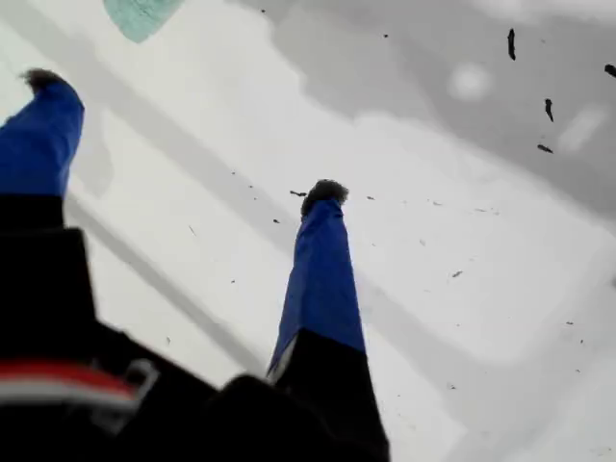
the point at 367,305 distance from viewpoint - 11.1 in.
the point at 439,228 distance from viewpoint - 9.0 in.
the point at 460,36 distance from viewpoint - 7.1 in.
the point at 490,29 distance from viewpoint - 6.8 in.
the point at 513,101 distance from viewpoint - 7.2 in.
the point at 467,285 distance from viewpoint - 9.4 in.
